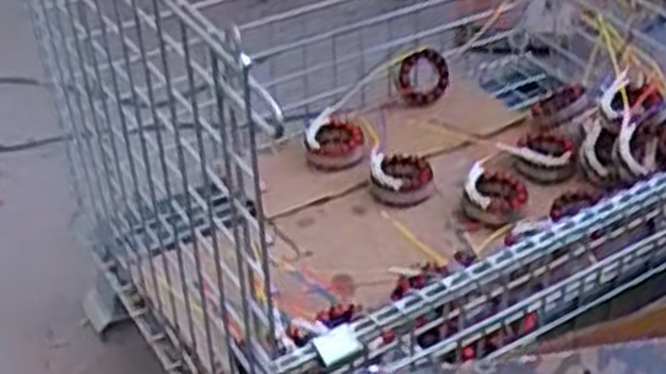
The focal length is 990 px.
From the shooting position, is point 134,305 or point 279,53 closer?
point 134,305

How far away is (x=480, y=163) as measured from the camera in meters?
1.327

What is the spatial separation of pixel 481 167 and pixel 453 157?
0.090 metres

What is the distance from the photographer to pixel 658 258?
3.261 feet

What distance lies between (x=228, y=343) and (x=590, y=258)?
355mm

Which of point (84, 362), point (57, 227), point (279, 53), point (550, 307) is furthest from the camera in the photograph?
point (279, 53)

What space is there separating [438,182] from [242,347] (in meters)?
0.498

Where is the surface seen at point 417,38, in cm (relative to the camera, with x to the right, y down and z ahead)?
(13.6, -23.8, 157.5)

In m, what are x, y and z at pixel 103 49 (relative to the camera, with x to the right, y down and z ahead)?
(-0.246, -0.148, 1.080)

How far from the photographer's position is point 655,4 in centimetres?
133.1

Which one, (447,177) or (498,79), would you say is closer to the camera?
(447,177)

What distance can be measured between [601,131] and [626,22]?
173 mm

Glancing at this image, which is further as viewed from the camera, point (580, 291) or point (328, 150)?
point (328, 150)

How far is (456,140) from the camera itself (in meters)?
1.432

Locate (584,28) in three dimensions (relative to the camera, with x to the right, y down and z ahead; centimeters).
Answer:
(42.4, -26.7, 163.9)

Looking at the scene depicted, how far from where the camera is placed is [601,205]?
90.9cm

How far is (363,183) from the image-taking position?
4.375ft

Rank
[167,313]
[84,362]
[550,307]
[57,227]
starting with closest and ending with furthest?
[550,307]
[167,313]
[84,362]
[57,227]

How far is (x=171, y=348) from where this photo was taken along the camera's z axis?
3.803 feet

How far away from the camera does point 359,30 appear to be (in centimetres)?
153.5

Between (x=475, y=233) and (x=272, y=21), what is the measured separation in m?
0.442

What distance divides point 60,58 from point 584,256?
686mm

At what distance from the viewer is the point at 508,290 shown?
0.891m
